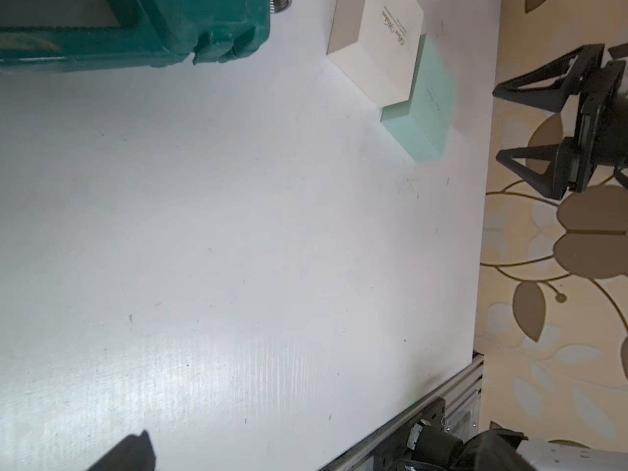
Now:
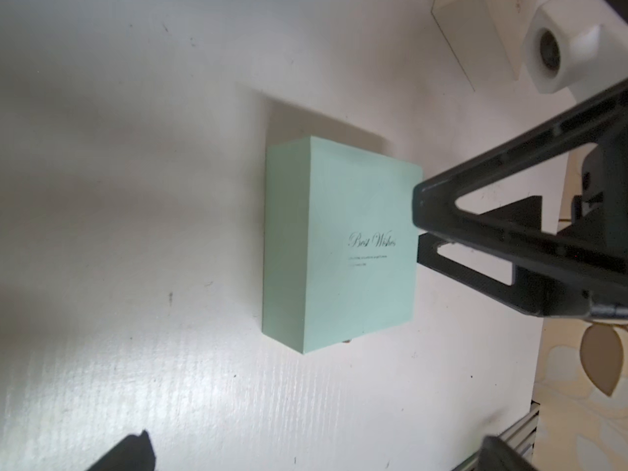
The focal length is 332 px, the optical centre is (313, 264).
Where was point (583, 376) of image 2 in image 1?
[516, 328]
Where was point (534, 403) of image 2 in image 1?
[478, 354]
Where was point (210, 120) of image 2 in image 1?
[144, 189]
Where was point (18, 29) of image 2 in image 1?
[1, 163]
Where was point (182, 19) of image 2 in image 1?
[113, 124]
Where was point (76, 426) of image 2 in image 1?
[75, 411]
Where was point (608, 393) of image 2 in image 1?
[535, 339]
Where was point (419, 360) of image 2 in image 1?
[350, 333]
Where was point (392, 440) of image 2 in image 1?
[332, 398]
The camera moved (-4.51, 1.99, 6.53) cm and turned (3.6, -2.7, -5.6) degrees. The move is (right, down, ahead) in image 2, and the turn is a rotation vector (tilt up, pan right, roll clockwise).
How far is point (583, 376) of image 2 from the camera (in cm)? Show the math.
Same point in image 1: (516, 328)
Lens distortion: small, but non-square pixels can throw off triangulation
Estimated depth ≈ 58.0 cm
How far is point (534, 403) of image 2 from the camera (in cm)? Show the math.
Same point in image 1: (478, 354)
Lens distortion: small, but non-square pixels can throw off triangulation
Estimated depth ≈ 61.5 cm
